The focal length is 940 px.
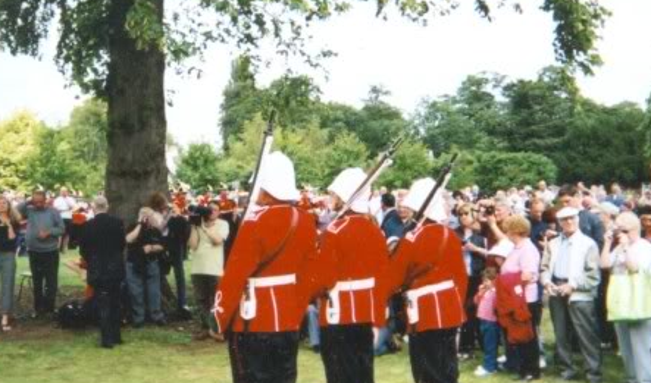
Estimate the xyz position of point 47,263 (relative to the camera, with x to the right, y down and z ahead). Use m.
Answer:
(-4.51, 1.17, 15.00)

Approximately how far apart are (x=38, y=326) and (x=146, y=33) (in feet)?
17.1

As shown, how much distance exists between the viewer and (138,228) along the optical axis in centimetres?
1412

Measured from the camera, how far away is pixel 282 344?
6.29m

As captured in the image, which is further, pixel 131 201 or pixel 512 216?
pixel 131 201

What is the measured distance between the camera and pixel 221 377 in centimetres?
1093

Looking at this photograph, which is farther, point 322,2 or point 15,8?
point 15,8

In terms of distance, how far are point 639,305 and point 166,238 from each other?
761 cm

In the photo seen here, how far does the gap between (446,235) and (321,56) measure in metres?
7.50

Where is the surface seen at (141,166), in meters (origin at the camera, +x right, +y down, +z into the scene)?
(-3.05, -0.42, 15.44)

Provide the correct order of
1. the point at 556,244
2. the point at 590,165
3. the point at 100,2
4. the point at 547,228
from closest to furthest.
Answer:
the point at 556,244
the point at 547,228
the point at 100,2
the point at 590,165

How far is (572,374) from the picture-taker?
424 inches

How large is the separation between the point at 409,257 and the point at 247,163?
168ft

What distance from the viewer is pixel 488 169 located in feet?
191

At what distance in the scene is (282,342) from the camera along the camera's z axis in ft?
20.6

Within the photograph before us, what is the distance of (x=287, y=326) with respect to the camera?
6268 millimetres

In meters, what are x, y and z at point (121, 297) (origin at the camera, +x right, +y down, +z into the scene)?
(-3.08, 1.60, 13.98)

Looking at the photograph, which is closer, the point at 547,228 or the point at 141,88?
the point at 547,228

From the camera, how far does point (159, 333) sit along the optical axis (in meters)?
13.8

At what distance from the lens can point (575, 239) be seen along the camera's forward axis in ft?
34.4

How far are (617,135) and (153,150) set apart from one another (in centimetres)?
6702

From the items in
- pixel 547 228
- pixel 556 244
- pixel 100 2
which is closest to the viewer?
pixel 556 244

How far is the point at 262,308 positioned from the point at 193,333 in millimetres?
8064
